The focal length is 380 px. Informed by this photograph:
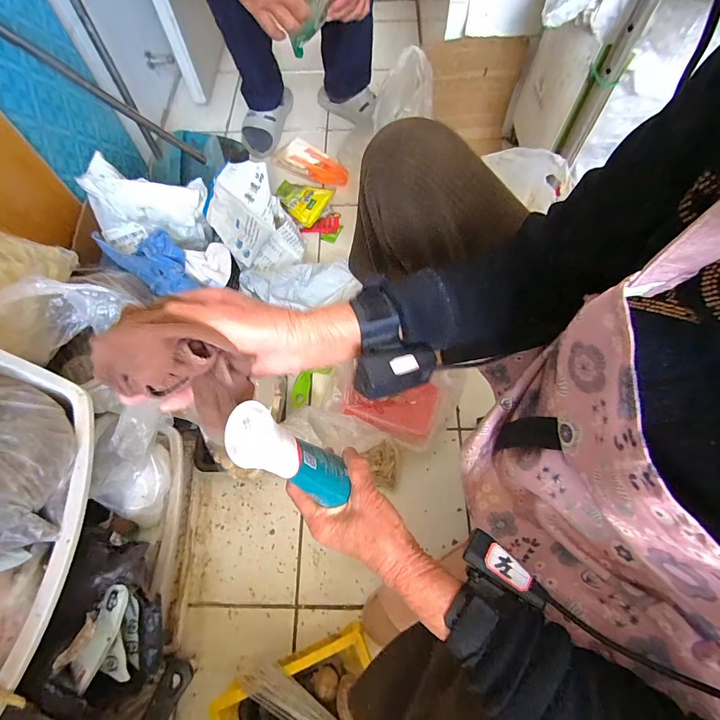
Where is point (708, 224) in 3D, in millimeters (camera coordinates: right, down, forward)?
(154, -60, 169)

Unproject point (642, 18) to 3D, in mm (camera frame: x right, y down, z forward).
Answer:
(435, -526, 590)

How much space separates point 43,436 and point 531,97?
44.72 inches

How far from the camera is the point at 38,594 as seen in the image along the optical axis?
38.0cm

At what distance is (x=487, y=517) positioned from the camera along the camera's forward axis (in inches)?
17.33

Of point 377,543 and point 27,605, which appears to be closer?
point 377,543

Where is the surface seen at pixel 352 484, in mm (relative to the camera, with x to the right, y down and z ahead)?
(-7, 116, 357)

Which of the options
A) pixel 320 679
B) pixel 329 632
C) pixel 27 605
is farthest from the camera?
pixel 329 632

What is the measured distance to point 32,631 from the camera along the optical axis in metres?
0.37

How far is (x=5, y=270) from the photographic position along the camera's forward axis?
0.46m

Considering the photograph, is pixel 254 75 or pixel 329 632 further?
pixel 254 75

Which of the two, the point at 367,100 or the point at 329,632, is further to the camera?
the point at 367,100

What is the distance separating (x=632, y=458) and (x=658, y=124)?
8.03 inches

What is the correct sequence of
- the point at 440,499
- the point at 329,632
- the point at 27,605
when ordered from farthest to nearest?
the point at 440,499
the point at 329,632
the point at 27,605

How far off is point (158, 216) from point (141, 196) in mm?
41

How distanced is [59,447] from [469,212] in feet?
1.67

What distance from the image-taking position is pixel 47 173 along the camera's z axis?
2.355 ft

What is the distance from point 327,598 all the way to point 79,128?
1.07m

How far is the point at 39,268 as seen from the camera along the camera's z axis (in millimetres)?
527

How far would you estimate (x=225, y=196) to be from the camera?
748 millimetres

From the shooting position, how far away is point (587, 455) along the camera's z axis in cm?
24.3

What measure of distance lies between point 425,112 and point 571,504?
988mm

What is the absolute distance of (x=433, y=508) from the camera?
719mm
